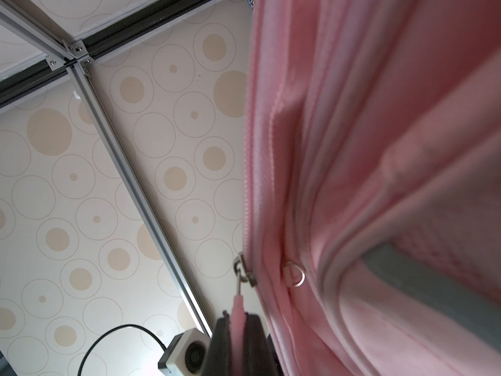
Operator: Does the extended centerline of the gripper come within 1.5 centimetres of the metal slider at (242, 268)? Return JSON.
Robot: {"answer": false}
